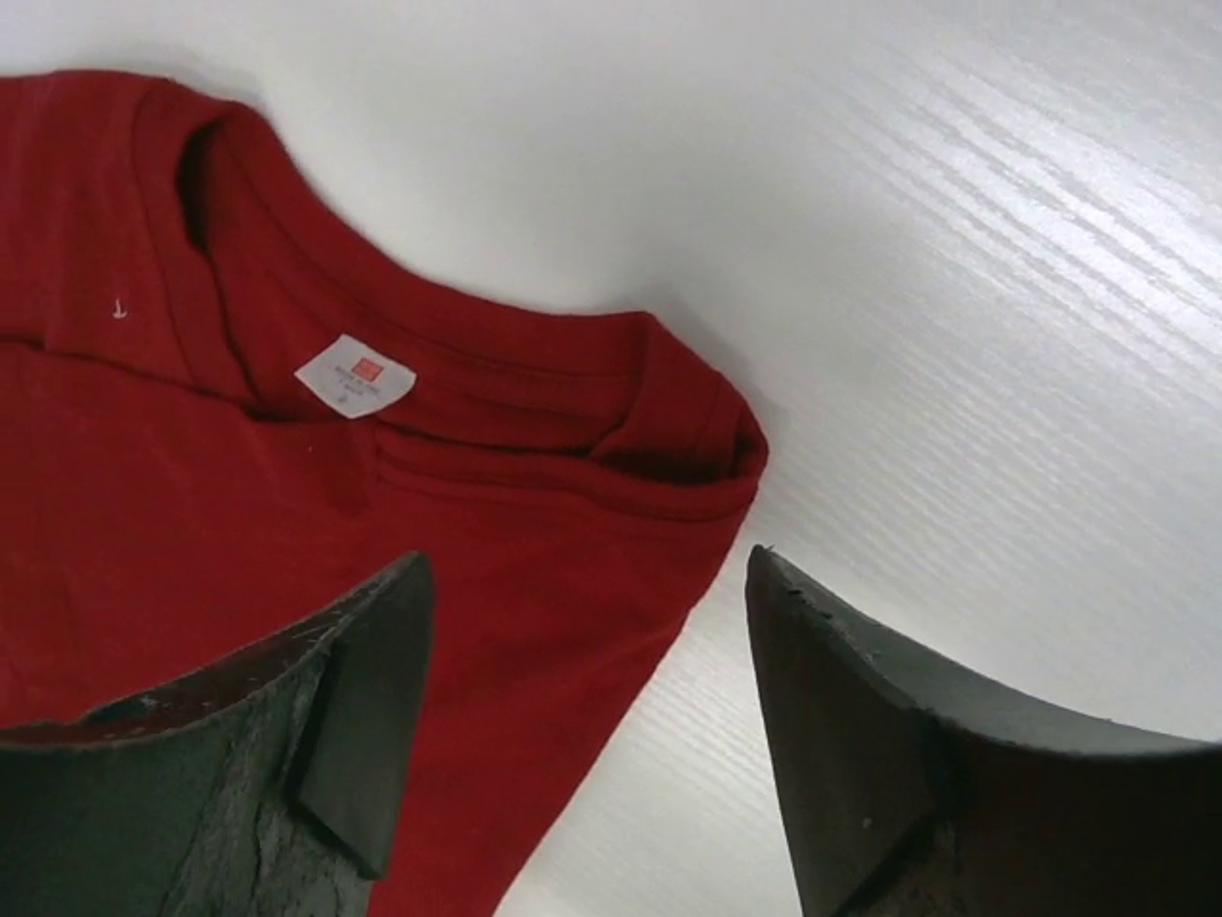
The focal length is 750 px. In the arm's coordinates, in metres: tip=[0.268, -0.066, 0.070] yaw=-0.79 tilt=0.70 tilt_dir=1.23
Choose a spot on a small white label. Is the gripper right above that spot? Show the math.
Small white label: pixel (354, 381)
Spot straight below the gripper: (665, 494)
Offset right in the image ≈ -0.097 m
Offset up in the image ≈ 0.024 m
Image right, in the arm's axes = (cos(yaw), sin(yaw)) = (cos(-0.79), sin(-0.79)) = (0.704, -0.710)
Image up, in the arm's axes = (-sin(yaw), cos(yaw)) = (0.710, 0.704)
Move = offset right × image right + offset up × image up = -0.097 × (0.704, -0.710) + 0.024 × (0.710, 0.704) = (-0.051, 0.086) m
Target = tip + move = (0.268, -0.066) + (-0.051, 0.086) = (0.217, 0.020) m
Distance to move = √((-0.051)² + 0.086²) = 0.100 m
Lined up (within 0.02 m)? 0.100 ≥ 0.02, so no
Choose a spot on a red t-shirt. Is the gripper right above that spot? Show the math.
Red t-shirt: pixel (569, 467)
Spot straight below the gripper: (665, 494)
Offset right in the image ≈ -0.027 m
Offset up in the image ≈ 0.004 m
Image right, in the arm's axes = (cos(yaw), sin(yaw)) = (cos(-0.79), sin(-0.79)) = (0.704, -0.710)
Image up, in the arm's axes = (-sin(yaw), cos(yaw)) = (0.710, 0.704)
Move = offset right × image right + offset up × image up = -0.027 × (0.704, -0.710) + 0.004 × (0.710, 0.704) = (-0.016, 0.022) m
Target = tip + move = (0.268, -0.066) + (-0.016, 0.022) = (0.252, -0.044) m
Distance to move = √((-0.016)² + 0.022²) = 0.027 m
Lined up (within 0.02 m)? 0.027 ≥ 0.02, so no
